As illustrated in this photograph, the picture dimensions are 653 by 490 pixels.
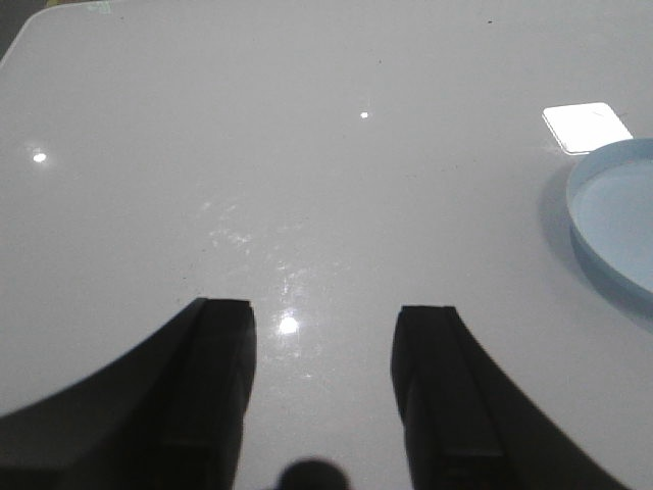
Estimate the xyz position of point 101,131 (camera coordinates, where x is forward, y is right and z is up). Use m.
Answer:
(0.528, -0.236, 0.095)

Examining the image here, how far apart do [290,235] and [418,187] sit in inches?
4.86

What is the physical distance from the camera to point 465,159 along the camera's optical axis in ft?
1.526

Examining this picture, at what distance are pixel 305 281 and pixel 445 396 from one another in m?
0.302

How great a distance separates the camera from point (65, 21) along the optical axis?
701 millimetres

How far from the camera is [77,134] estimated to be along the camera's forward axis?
52.6 centimetres

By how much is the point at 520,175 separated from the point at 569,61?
0.665 feet

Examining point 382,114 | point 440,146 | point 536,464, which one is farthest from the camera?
point 382,114

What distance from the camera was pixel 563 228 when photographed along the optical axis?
0.404m

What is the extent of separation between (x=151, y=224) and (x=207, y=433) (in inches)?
14.98

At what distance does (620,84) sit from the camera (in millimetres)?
528

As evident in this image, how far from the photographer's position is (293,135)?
0.505 metres

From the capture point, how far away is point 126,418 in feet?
0.232

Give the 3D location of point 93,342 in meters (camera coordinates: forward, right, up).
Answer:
(0.360, -0.167, -0.086)

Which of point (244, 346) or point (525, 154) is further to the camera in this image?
point (525, 154)

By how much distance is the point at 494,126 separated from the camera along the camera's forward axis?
19.49 inches

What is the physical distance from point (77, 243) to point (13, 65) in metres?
0.347

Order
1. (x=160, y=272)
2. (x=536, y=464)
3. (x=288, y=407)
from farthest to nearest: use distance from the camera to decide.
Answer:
(x=160, y=272) → (x=288, y=407) → (x=536, y=464)

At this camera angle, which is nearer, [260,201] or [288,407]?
[288,407]

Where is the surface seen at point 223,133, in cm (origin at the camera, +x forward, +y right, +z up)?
(51.3, -10.6, 9.1)

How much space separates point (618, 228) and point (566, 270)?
63 millimetres

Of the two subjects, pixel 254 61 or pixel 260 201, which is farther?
pixel 254 61

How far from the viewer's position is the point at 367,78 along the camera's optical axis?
0.565 meters
